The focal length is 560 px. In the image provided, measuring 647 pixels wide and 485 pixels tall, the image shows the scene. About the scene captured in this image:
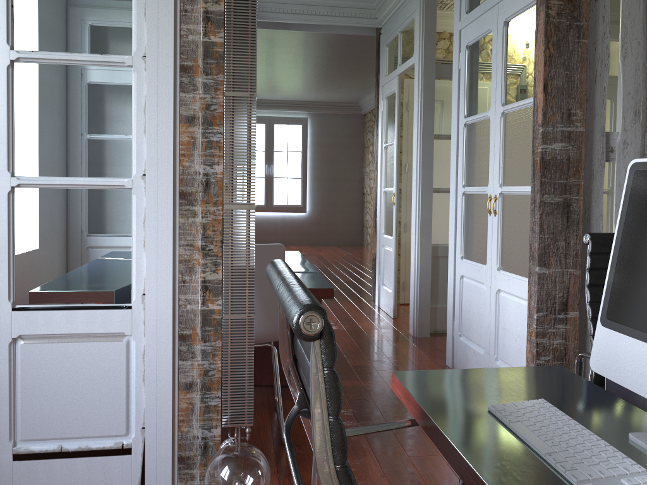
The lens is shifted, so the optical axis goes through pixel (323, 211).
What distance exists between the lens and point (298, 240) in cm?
1182

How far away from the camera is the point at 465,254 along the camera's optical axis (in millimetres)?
3494

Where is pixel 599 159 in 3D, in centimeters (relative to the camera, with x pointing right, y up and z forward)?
(107, 20, 217)

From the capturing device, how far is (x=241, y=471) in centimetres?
179

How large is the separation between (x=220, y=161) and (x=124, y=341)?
735 millimetres

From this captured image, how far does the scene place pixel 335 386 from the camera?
2.00ft

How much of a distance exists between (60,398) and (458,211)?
8.16 feet

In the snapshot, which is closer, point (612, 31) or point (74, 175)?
point (74, 175)

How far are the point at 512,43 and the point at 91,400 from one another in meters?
2.55

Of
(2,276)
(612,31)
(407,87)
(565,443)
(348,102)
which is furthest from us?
(348,102)

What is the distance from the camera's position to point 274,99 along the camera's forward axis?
11419 mm

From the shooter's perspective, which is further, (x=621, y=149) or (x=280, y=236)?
(x=280, y=236)

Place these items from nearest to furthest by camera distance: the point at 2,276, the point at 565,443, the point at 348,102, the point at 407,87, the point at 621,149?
the point at 565,443 → the point at 2,276 → the point at 621,149 → the point at 407,87 → the point at 348,102

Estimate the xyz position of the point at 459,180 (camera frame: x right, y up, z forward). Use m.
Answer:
(0.86, 0.20, 3.57)

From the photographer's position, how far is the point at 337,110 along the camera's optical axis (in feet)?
38.6

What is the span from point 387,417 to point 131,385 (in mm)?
1375

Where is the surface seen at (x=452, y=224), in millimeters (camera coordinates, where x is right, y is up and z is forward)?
(840, -86, 3635)

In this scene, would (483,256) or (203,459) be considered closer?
(203,459)

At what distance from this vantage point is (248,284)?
2016 mm

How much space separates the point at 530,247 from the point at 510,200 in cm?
81

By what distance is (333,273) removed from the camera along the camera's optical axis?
25.5 ft

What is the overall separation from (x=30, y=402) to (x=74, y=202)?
721mm

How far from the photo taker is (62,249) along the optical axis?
1.97m
